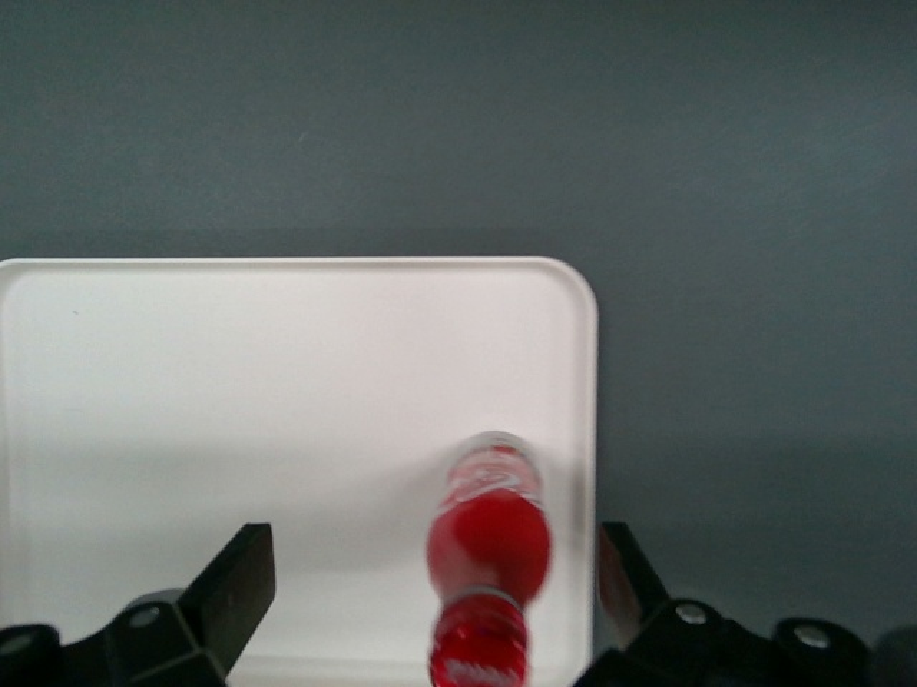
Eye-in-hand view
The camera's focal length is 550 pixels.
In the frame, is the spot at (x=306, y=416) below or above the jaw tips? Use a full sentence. The spot at (x=306, y=416) appears above the jaw tips in the frame.
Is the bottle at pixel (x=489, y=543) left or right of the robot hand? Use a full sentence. To line up with the bottle at pixel (x=489, y=543), the gripper must shift right.
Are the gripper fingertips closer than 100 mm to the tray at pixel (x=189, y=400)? no
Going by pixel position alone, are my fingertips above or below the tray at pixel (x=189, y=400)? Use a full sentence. The fingertips appear below the tray at pixel (x=189, y=400) in the picture.
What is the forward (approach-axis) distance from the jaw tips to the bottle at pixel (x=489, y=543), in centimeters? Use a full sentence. The fingertips would come level with the bottle at pixel (x=489, y=543) after a forward move of 4.3 cm.
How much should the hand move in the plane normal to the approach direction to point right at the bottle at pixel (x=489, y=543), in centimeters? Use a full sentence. It's 1.8 cm to the right and 2.5 cm down in the gripper's frame.
